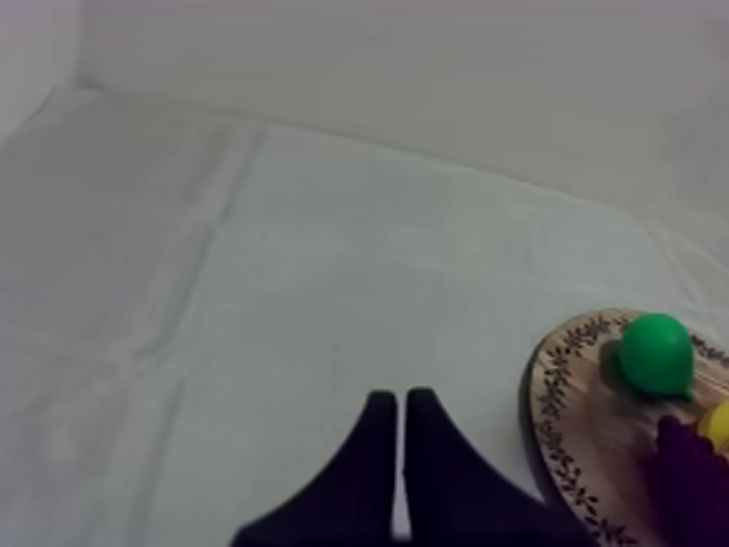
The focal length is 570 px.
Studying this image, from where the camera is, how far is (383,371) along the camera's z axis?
0.386 meters

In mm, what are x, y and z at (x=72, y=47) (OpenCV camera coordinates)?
(-370, -283, 597)

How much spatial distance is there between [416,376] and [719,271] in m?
0.533

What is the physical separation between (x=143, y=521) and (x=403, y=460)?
8.37 inches

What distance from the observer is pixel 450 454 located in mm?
88

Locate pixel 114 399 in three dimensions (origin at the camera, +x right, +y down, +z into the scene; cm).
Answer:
(-15.1, 7.5, 30.9)

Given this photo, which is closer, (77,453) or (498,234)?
(77,453)

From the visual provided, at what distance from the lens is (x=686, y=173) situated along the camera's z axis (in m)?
0.692

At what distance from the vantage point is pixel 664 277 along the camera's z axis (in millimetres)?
605

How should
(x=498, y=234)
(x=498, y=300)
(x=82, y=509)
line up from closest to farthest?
(x=82, y=509) < (x=498, y=300) < (x=498, y=234)

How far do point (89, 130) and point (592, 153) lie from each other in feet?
2.022

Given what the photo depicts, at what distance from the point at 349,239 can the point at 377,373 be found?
161 millimetres

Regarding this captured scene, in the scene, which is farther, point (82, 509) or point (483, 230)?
point (483, 230)

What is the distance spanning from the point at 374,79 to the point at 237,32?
174mm

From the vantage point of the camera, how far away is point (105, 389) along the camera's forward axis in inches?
12.36

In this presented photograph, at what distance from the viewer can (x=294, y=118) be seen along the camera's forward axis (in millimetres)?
669

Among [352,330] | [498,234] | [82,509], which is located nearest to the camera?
[82,509]

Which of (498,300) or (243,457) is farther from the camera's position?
(498,300)

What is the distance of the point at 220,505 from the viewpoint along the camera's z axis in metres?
0.274

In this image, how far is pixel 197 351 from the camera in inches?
14.21

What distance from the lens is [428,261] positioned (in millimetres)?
510

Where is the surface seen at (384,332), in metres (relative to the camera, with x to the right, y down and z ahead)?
(0.015, 0.044, 0.420)

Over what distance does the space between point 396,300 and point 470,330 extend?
0.064 meters
